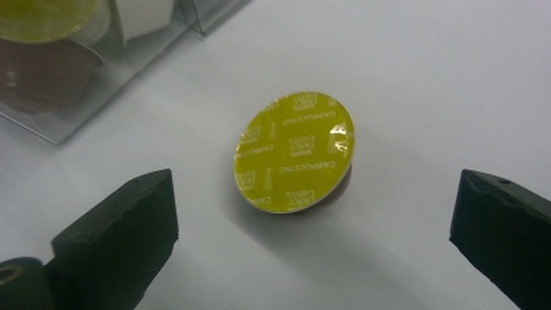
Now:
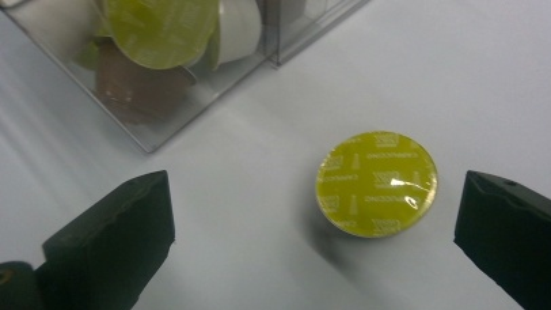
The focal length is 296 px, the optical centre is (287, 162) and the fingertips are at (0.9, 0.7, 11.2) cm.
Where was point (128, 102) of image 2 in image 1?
[13, 88]
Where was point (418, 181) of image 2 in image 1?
[334, 143]
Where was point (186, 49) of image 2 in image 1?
[67, 17]
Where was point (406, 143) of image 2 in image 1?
[324, 102]
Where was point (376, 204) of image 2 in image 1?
[290, 175]
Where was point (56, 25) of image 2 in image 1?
out of view
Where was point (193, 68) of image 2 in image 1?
[98, 44]
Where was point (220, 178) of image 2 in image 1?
[139, 165]
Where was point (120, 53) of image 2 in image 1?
out of view
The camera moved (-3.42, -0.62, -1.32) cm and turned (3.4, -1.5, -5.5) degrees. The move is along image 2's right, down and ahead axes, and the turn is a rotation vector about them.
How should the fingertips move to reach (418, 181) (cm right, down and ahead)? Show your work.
Match in image 1: (334, 143)
Lens distortion: small
With the camera's turn undone = (334, 143) rotated by (-3.4, 1.5, 5.5) degrees = (343, 165)
Disparity in x = 343 − 418 = -75 px
Pixels from centre = 343 − 287 = 56 px
Depth = (focal length × move right − pixels from centre × move ahead) ÷ disparity = (296 × (-3.42) − 56 × (-1.32)) ÷ (-75) = (-1012.32 − (-73.92)) ÷ (-75) = -938.4 ÷ (-75) = 12.5 cm
Right of the camera = (x − centre x) × depth ÷ focal length = (418 − 287) × 12.5 ÷ 296 = 5.5 cm
Down from the camera = (y − centre y) × depth ÷ focal length = (181 − 162) × 12.5 ÷ 296 = 0.8 cm
From the fingertips = (right, down, depth) − fingertips = (5.5, 0.8, 12.5) − (0.9, 0.7, 11.2) = (4.6, 0.1, 1.3) cm
Would closing now pinch that exact spot? maybe
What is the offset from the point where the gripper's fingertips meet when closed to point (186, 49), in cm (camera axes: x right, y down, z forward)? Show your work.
Match in image 1: (67, 17)
Lens distortion: small
With the camera's turn undone = (67, 17) rotated by (-3.4, 1.5, 5.5) degrees = (98, 22)
Disparity in x = 98 − 186 = -88 px
Pixels from centre = 98 − 287 = -189 px
Depth = (focal length × move right − pixels from centre × move ahead) ÷ disparity = (296 × (-3.42) − (-189) × (-1.32)) ÷ (-88) = (-1012.32 − 249.48) ÷ (-88) = -1261.8 ÷ (-88) = 14.3 cm
Right of the camera = (x − centre x) × depth ÷ focal length = (186 − 287) × 14.3 ÷ 296 = -4.9 cm
Down from the camera = (y − centre y) × depth ÷ focal length = (49 − 162) × 14.3 ÷ 296 = -5.5 cm
From the fingertips = (right, down, depth) − fingertips = (-4.9, -5.5, 14.3) − (0.9, 0.7, 11.2) = (-5.8, -6.2, 3.1) cm
Would closing now pinch that exact spot? no
